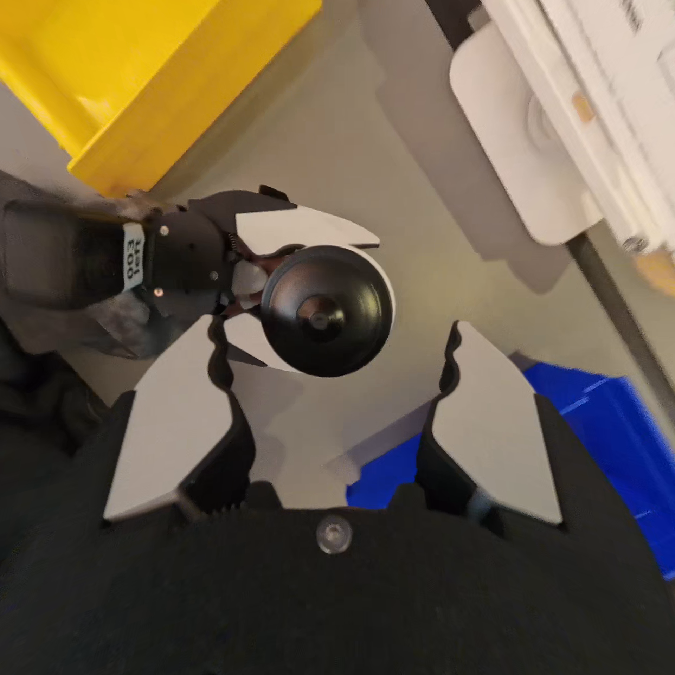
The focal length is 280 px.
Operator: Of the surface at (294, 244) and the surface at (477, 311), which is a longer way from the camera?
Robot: The surface at (477, 311)
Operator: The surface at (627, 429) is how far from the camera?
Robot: 0.274m
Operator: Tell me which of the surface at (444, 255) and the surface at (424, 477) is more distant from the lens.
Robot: The surface at (444, 255)
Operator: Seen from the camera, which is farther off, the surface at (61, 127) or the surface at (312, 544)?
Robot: The surface at (61, 127)
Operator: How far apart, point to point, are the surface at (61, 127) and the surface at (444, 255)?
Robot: 0.403m
